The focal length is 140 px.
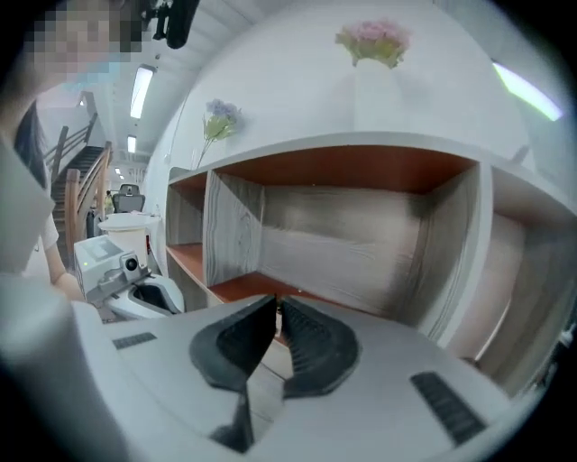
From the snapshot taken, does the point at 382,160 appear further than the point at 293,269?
No

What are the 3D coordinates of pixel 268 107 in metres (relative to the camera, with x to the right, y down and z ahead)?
(-0.049, -0.359, 0.321)

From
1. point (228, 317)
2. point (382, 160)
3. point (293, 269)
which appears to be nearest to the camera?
point (228, 317)

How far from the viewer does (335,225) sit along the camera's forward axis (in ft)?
0.738

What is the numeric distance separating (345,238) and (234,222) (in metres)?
0.201

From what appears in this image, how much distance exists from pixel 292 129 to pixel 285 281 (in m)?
0.351

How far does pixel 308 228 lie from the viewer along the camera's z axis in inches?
10.00

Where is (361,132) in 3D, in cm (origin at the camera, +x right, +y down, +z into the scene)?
(5.8, -7.3, 8.1)

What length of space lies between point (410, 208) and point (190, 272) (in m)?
0.417

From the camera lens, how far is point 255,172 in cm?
20.1

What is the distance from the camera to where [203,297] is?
50.0cm

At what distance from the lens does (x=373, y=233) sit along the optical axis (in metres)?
0.190

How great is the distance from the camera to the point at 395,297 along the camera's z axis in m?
0.167

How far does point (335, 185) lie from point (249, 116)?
1.279ft

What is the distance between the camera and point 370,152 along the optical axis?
0.092 metres

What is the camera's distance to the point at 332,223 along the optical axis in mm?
228

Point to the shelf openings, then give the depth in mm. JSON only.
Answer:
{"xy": [342, 225], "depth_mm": 219}

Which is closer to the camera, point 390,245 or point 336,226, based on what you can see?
point 390,245
